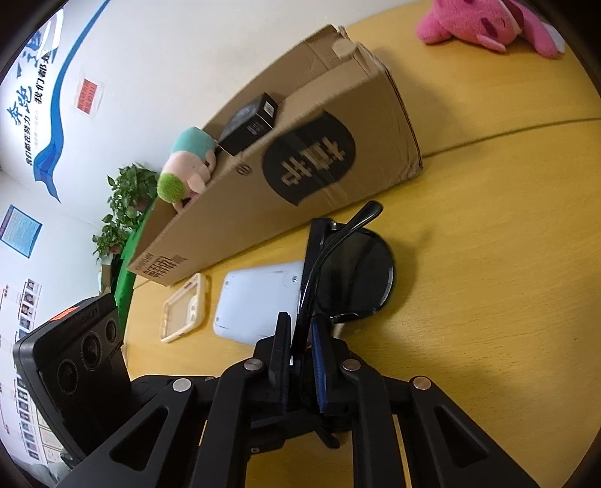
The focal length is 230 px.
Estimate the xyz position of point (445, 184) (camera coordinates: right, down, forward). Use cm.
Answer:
(10.5, -5.3, 13.3)

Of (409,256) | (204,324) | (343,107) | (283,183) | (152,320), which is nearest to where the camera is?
(343,107)

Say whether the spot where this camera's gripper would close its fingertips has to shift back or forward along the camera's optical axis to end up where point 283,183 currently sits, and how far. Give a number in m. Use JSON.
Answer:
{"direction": "forward", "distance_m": 0.030}

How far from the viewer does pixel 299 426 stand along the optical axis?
103 mm

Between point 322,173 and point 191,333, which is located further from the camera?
point 191,333

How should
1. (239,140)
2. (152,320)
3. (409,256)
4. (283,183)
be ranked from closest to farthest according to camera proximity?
1. (409,256)
2. (283,183)
3. (239,140)
4. (152,320)

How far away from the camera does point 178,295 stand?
345mm

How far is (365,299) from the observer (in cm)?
13.2

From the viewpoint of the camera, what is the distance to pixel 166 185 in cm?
36.7

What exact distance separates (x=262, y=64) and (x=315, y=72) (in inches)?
21.11

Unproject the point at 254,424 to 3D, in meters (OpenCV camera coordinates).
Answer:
(-0.022, 0.087, 0.098)

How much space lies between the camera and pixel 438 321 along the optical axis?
110 millimetres

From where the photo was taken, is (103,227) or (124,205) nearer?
(124,205)

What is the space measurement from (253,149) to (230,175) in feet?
0.097

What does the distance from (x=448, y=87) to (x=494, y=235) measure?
17.7 centimetres

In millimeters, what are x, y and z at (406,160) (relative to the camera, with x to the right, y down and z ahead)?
(75, -68, 137)

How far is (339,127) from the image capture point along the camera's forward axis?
0.382 feet

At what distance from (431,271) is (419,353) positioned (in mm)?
49

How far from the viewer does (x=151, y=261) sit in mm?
291

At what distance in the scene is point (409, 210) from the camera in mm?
147

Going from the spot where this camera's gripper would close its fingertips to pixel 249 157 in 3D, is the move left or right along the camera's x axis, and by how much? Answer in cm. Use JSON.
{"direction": "left", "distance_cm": 3.2}

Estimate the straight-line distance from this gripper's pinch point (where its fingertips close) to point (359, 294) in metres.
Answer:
0.040

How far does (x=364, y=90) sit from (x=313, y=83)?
0.340m

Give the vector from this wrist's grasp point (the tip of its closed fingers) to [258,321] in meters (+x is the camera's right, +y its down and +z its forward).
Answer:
(-0.029, 0.010, 0.036)

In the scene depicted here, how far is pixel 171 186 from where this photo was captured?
14.54 inches

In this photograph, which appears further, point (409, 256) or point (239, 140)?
point (239, 140)

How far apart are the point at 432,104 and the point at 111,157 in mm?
1673
